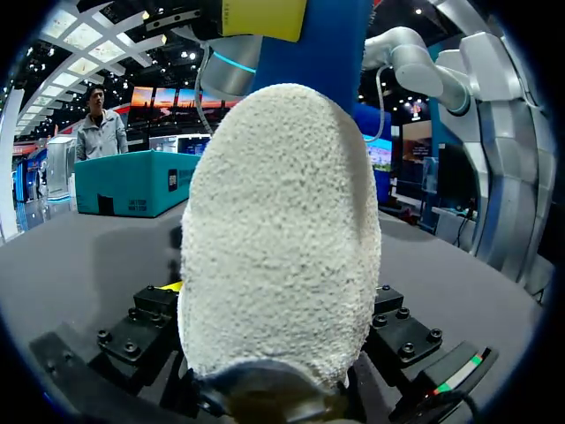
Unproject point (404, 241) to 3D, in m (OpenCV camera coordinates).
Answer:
(0.238, 0.056, 0.286)

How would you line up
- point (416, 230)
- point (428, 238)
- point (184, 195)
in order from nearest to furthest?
point (428, 238)
point (416, 230)
point (184, 195)

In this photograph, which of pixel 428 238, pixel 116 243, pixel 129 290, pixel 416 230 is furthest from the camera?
pixel 416 230

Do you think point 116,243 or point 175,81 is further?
point 175,81

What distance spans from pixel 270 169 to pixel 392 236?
34.8 centimetres

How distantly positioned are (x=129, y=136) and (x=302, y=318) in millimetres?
6322

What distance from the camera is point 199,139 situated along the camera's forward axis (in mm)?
5025

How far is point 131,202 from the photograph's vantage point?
315 mm

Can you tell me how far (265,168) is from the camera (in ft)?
0.176

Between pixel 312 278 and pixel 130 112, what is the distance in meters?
6.567

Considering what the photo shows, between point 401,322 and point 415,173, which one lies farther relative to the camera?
point 415,173

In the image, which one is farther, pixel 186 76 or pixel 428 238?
pixel 186 76

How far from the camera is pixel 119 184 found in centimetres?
29.9

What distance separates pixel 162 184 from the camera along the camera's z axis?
364 millimetres

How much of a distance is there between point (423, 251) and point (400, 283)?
0.448ft

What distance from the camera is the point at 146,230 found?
0.266m

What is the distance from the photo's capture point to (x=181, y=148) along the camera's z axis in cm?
484.5

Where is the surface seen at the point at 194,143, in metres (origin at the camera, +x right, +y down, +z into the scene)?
(-2.466, -2.047, 4.987)

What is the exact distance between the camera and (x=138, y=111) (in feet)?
12.810

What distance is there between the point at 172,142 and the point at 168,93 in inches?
67.17

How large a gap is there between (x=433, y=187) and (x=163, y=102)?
21.920ft

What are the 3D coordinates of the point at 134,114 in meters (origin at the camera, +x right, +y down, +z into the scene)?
(-4.314, -2.952, 3.866)

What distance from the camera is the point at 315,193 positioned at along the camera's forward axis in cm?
5.3
